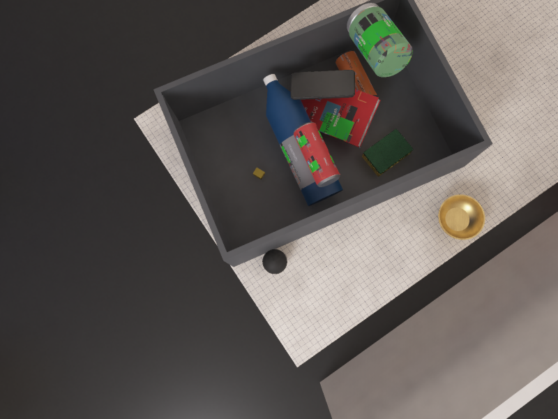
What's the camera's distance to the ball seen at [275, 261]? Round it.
Roughly 108 cm from the viewpoint.
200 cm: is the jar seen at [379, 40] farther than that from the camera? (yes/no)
no
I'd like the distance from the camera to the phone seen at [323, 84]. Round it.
Close to 108 cm.
